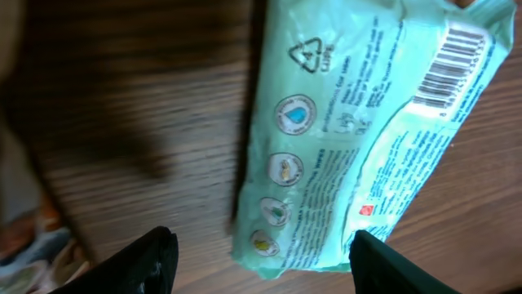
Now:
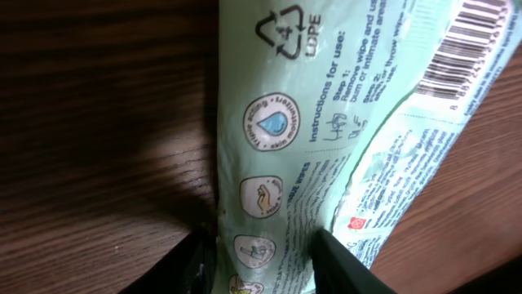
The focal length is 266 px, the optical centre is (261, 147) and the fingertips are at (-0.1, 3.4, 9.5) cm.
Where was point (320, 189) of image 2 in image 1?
[334, 176]
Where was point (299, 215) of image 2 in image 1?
[316, 196]
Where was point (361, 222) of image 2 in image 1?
[370, 209]
